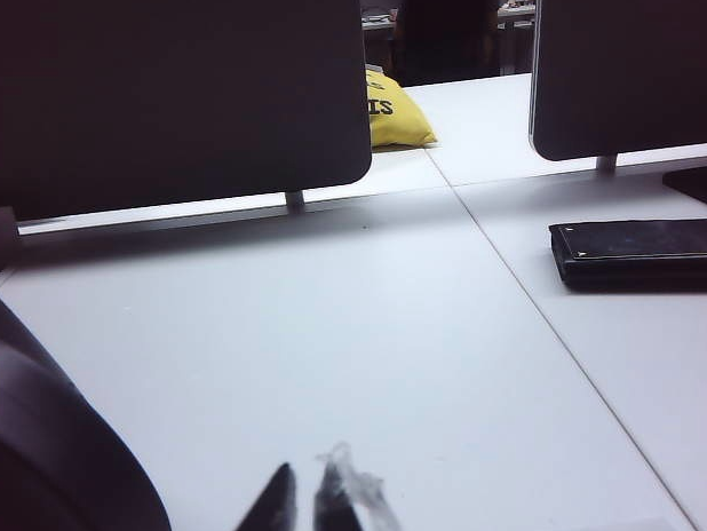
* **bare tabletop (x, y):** (330, 339)
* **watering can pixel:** can't see any watering can
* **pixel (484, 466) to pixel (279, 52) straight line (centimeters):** 46.4
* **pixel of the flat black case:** (637, 252)
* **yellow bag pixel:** (391, 109)
